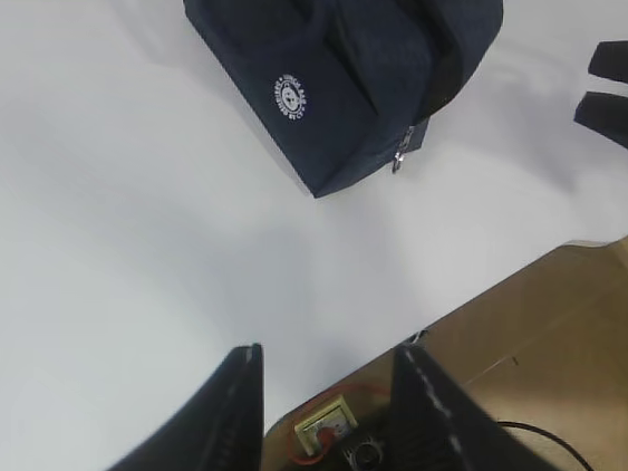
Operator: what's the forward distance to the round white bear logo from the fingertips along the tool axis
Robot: 0.341m
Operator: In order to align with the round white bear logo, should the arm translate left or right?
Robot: left
